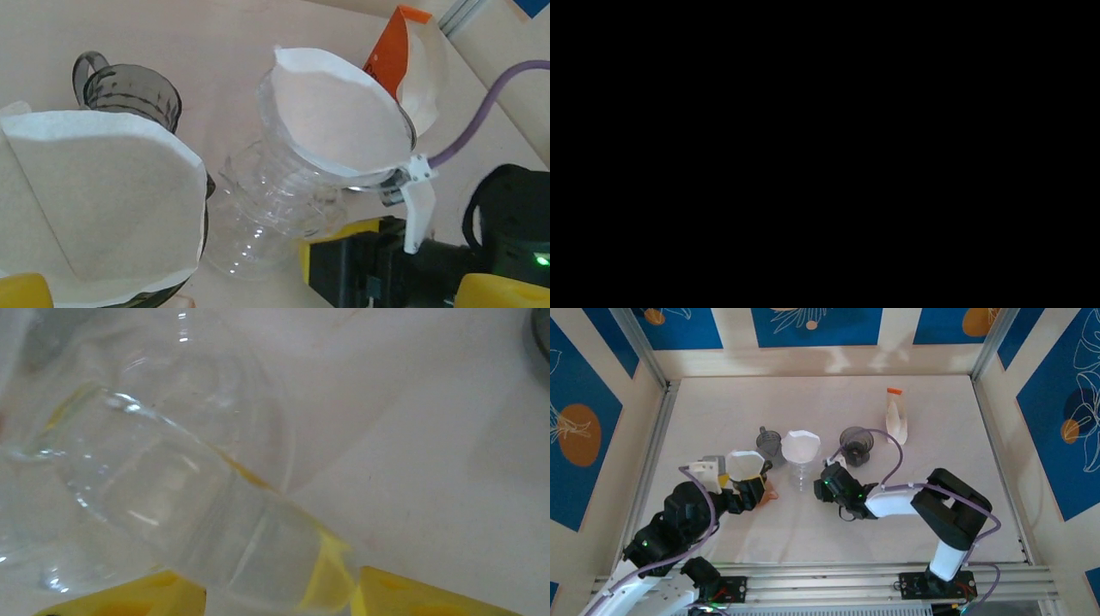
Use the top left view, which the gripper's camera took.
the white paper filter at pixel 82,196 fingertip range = 14.2 cm.
